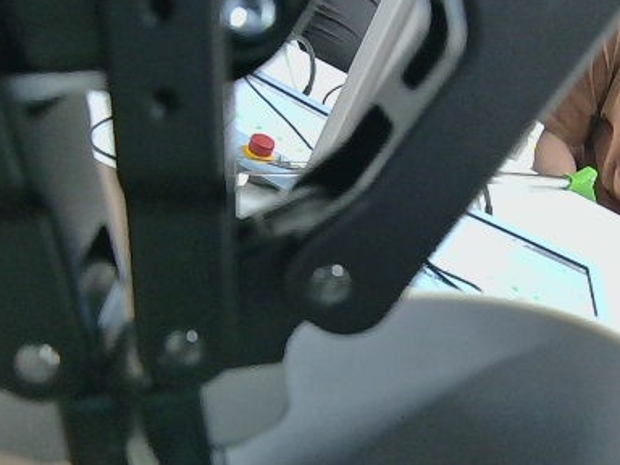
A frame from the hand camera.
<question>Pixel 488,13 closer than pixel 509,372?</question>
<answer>yes</answer>
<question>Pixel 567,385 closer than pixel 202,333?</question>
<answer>no</answer>
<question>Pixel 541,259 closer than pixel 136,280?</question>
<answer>no</answer>
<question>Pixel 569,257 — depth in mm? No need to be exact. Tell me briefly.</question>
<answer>Approximately 934 mm.</answer>
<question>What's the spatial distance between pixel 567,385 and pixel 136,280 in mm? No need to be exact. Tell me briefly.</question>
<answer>Just about 84 mm.</answer>
